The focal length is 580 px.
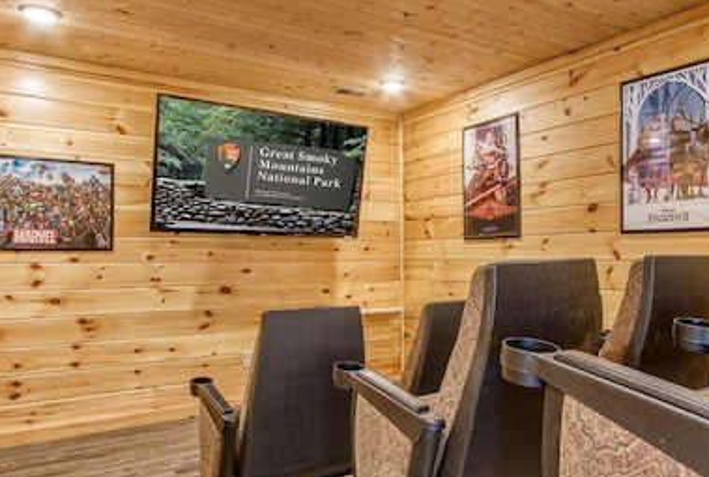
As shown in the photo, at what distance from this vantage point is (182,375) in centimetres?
412

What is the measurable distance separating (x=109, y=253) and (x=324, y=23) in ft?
6.76

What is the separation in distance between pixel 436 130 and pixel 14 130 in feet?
9.37

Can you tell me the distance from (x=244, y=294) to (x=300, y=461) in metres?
2.28

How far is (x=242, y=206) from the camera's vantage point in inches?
166

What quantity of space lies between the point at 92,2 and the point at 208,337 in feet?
7.42

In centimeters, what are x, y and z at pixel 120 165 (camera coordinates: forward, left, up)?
(399, 153, 48)

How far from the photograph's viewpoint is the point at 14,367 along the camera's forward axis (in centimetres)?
367

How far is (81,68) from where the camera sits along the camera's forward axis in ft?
12.6

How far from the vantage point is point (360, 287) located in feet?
15.8

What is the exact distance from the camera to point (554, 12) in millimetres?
2907

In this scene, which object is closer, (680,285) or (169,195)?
(680,285)

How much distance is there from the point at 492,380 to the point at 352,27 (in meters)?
2.40

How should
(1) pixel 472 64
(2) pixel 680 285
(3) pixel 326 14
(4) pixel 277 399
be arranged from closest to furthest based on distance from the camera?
(2) pixel 680 285, (4) pixel 277 399, (3) pixel 326 14, (1) pixel 472 64

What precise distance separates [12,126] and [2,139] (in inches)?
3.8

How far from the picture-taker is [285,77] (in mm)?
4084

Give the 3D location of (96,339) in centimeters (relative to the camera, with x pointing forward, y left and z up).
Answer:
(389, 165, -66)

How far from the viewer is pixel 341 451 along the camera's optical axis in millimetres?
2280

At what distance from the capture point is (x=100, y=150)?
3.93 m

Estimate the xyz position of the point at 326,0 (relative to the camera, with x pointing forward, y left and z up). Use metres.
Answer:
(2.86, 0.13, 1.15)

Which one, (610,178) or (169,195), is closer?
(610,178)

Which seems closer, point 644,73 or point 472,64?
point 644,73

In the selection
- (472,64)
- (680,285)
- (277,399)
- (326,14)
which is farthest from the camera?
(472,64)
